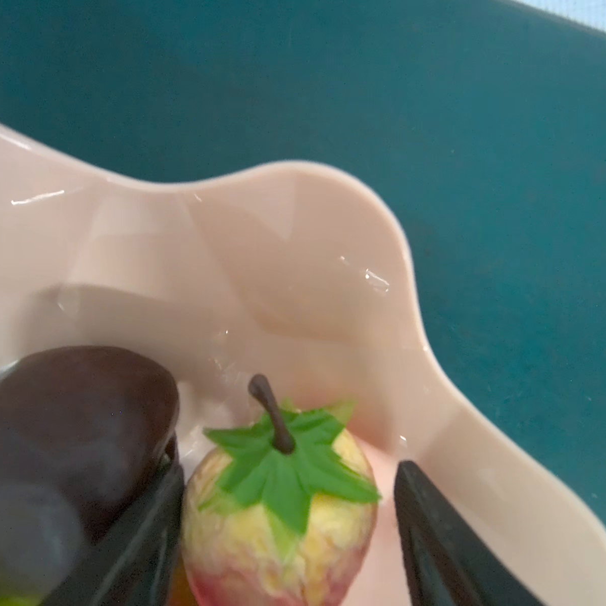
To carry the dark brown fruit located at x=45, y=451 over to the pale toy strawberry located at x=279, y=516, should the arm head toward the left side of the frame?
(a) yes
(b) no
(b) no
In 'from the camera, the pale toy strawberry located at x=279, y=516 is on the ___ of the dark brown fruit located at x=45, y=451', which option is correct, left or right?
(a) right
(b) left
(a) right
